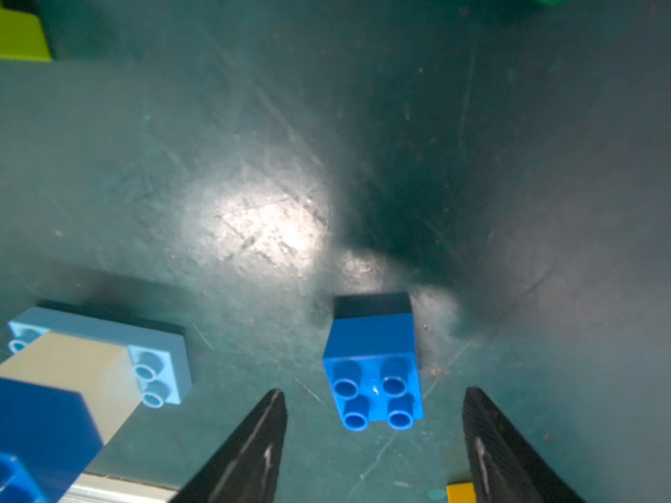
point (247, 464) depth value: 7.6 centimeters
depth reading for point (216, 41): 7.9 centimeters
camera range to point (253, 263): 11.0 centimeters
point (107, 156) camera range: 10.1 centimeters
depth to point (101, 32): 8.4 centimeters
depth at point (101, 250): 12.0 centimeters
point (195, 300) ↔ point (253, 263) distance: 3.3 centimeters
